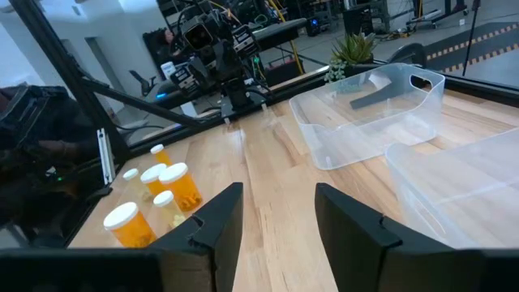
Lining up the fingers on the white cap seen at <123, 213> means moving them 0.186 meters left and 0.145 meters down.
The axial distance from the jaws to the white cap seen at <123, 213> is 0.193 meters.
